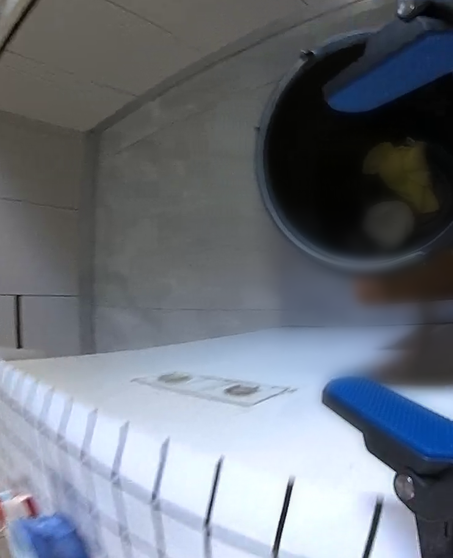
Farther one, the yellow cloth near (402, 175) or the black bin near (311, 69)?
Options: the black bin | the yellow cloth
the yellow cloth
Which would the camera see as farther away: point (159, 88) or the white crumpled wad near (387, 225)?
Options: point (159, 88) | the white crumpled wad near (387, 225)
point (159, 88)
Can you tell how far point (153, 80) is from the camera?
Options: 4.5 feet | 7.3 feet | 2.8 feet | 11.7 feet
4.5 feet
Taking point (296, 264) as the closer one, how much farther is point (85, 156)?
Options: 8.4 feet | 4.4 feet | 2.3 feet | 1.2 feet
2.3 feet
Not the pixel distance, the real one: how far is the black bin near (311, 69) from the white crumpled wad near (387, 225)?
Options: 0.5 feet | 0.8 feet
0.8 feet
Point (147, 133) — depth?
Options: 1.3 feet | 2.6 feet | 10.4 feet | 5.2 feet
5.2 feet
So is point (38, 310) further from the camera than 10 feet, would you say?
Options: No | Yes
No
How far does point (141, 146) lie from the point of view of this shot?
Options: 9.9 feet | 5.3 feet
5.3 feet
